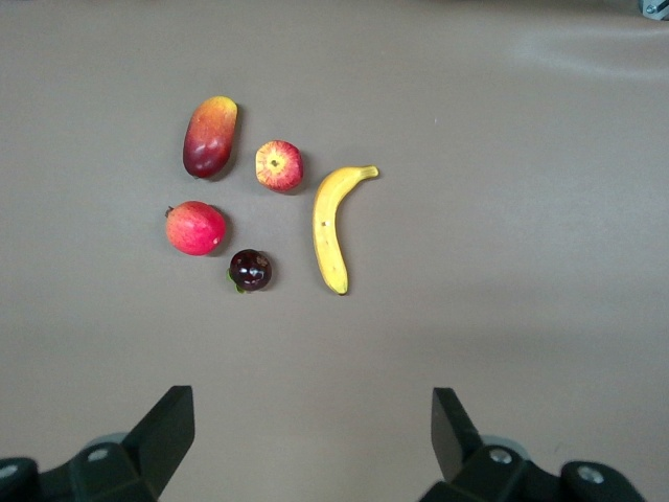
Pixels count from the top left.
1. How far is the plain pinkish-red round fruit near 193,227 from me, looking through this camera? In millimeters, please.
around 555 mm
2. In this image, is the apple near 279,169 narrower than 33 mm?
no
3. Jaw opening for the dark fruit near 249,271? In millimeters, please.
around 59 mm
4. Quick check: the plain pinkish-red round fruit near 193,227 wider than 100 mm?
no
